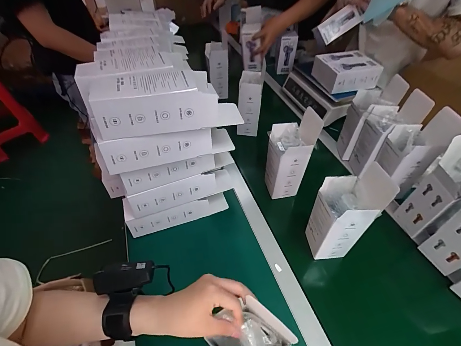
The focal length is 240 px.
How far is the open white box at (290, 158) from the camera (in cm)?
61.6
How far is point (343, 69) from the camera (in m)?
0.78
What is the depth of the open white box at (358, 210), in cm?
49.1
